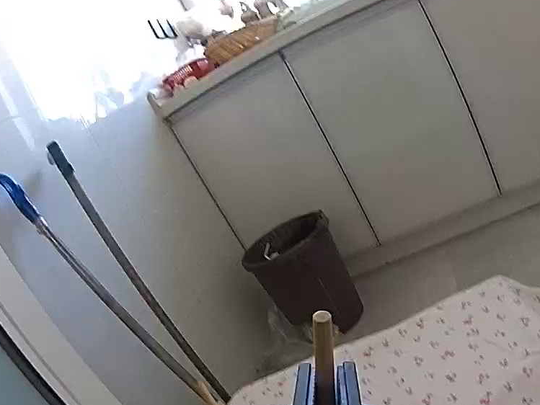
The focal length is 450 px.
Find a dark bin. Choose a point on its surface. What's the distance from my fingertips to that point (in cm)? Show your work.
Where the fingertips would meet: pixel (330, 392), depth ≈ 12.9 cm
Dark bin: pixel (297, 263), depth ≈ 110.0 cm
Ahead = object depth − fingertip depth = 110.0 − 12.9 = 97.1 cm
Right of the fingertips ≈ -7.5 cm
Down from the fingertips ≈ -5.2 cm
Distance = √(ahead² + right² + down²) = √(97.1² + (-7.5)² + (-5.2)²) = 97.5 cm
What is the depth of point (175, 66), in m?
1.32
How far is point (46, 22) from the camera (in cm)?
81.2
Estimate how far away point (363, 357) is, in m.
0.64
